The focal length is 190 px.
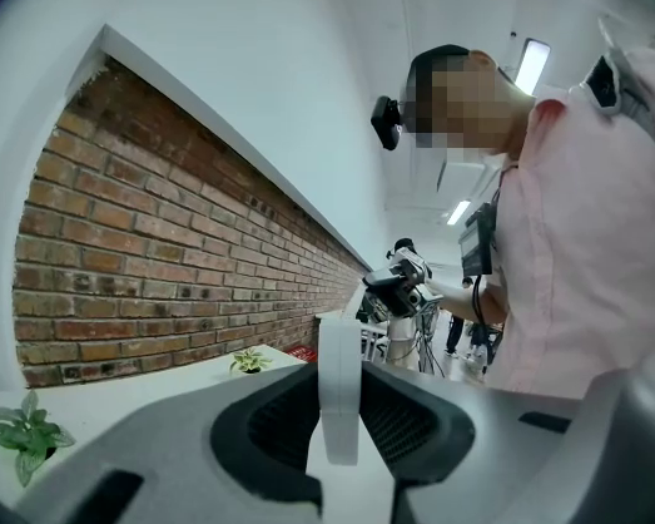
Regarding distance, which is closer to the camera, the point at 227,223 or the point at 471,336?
the point at 227,223

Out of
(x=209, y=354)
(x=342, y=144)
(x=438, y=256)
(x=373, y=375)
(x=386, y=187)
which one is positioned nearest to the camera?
(x=373, y=375)

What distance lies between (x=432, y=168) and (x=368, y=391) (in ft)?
10.673

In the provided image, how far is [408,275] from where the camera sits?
0.390 meters

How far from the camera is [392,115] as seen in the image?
275mm

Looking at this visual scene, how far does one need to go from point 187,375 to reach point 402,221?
4744 mm

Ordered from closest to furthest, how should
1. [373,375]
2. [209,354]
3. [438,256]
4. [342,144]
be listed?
1. [373,375]
2. [209,354]
3. [342,144]
4. [438,256]

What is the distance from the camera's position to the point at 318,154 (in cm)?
94.9

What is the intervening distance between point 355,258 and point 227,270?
200.3 centimetres

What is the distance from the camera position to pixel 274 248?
97.0 cm

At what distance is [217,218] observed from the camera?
632 mm

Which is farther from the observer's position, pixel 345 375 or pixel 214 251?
pixel 214 251

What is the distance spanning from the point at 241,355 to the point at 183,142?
24.92 inches

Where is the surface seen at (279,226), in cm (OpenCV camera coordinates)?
(-25.2, -19.0, 98.2)

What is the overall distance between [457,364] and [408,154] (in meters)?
3.887

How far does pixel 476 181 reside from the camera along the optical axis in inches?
92.67

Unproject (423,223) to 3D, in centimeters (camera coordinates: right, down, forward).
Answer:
(234.5, -95.4, 426.1)

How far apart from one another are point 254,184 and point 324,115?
0.589 meters

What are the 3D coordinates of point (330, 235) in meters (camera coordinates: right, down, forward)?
(0.021, -0.235, 1.631)

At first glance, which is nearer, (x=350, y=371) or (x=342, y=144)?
(x=350, y=371)

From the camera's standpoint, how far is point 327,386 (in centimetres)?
9.4

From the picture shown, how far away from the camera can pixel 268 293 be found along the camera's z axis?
959mm

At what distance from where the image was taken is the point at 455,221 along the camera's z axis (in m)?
3.656
